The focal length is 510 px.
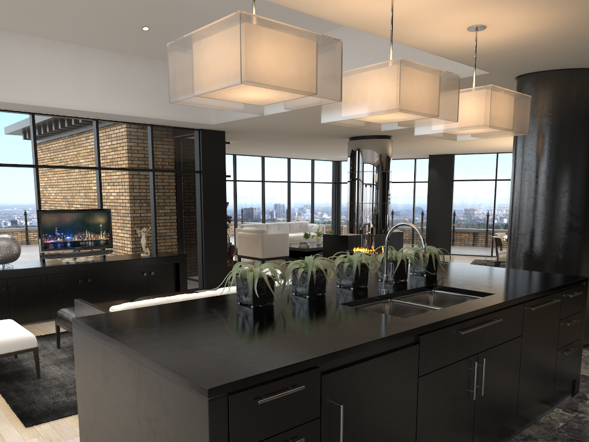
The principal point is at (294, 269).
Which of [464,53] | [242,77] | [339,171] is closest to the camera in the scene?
[242,77]

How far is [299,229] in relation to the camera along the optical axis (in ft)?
49.9

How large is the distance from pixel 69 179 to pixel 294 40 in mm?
6179

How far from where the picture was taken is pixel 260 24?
189 cm

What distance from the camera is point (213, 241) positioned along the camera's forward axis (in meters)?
8.87

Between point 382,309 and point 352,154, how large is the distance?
7220 mm

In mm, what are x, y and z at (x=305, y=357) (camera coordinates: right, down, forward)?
(38, 311, 1796)

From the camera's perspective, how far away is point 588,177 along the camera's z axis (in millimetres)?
4588

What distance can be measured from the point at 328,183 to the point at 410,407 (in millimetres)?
14528

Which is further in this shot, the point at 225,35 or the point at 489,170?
the point at 489,170

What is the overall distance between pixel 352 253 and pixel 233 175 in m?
5.34

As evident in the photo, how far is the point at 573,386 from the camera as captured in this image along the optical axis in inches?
143

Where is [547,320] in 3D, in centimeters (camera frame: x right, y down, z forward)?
(157, 31, 316)

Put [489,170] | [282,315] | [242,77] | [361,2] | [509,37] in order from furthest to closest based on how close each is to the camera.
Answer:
1. [489,170]
2. [509,37]
3. [361,2]
4. [282,315]
5. [242,77]

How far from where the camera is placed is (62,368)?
480 centimetres

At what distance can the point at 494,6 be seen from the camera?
2.98m

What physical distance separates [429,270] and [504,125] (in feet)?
3.54

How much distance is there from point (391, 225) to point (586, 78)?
37.8 ft

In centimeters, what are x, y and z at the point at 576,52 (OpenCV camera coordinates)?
(219, -169, 394)

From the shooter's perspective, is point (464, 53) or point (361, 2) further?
point (464, 53)

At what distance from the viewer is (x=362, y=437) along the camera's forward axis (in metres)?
2.03

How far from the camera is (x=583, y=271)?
472cm

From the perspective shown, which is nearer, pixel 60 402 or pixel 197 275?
pixel 60 402
